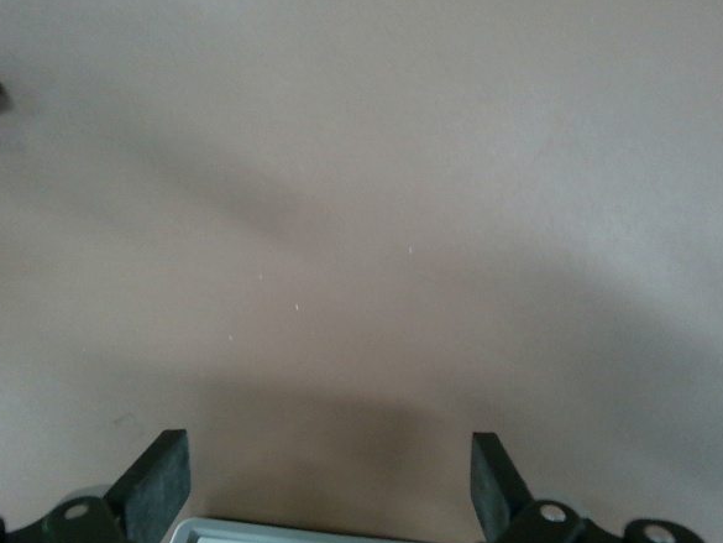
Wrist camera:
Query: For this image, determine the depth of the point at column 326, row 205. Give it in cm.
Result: Roughly 34.2 cm
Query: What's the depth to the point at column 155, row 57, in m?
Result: Roughly 0.312 m
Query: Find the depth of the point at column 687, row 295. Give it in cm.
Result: Roughly 36.0 cm
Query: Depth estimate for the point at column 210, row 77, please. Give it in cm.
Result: Roughly 31.6 cm
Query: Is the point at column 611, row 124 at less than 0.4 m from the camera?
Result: Yes
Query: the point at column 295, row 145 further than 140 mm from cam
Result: Yes
